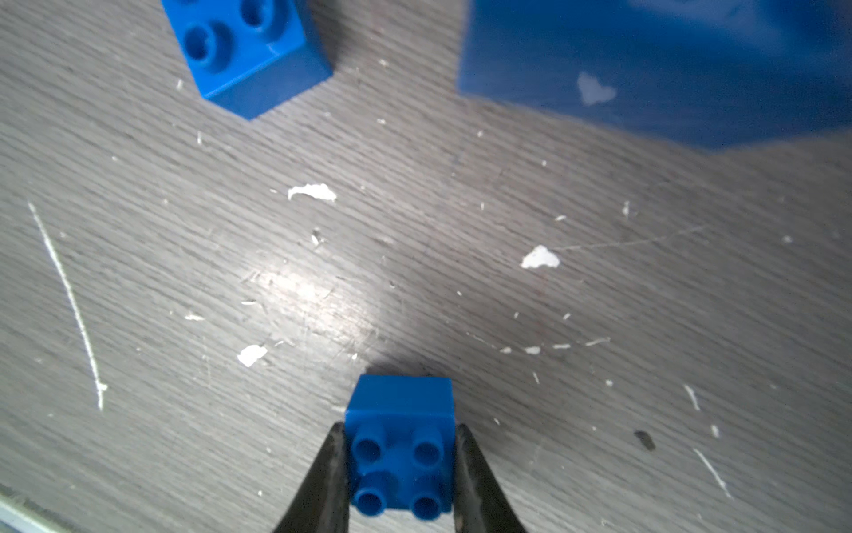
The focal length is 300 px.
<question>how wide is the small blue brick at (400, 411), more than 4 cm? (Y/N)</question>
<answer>N</answer>
